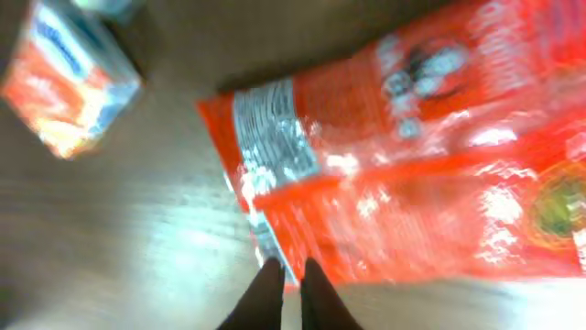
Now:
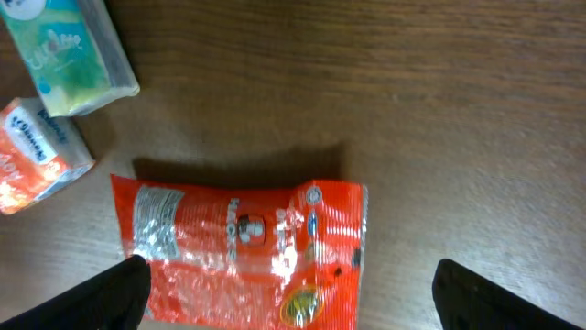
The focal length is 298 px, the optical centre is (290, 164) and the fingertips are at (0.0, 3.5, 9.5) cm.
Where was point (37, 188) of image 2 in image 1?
[84, 117]
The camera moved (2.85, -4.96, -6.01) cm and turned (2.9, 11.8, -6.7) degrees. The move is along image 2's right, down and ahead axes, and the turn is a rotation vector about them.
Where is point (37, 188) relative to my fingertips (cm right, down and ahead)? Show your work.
Same point in image 1: (84, 117)
Lens distortion: small
Corrected for the turn = (84, 117) rotated by (-2.9, -11.8, 6.7) degrees = (-13, 93)
Parallax in y = 93 - 188 = -95 px
Pixels from centre = 93 - 164 = -71 px
Depth = (focal length * move down - pixels from centre * move ahead) / parallax = (298 * (-4.96) - (-71) * (-6.01)) / (-95) = (-1478.08 - 426.71) / (-95) = -1904.79 / (-95) = 20.1 cm
Right of the camera ~ -17.3 cm
Down from the camera ~ 1.7 cm
From the fingertips = (right, down, depth) - fingertips = (-17.3, 1.7, 20.1) - (0.0, 3.5, 9.5) = (-17.3, -1.8, 10.6) cm
Would closing now pinch that exact spot? no
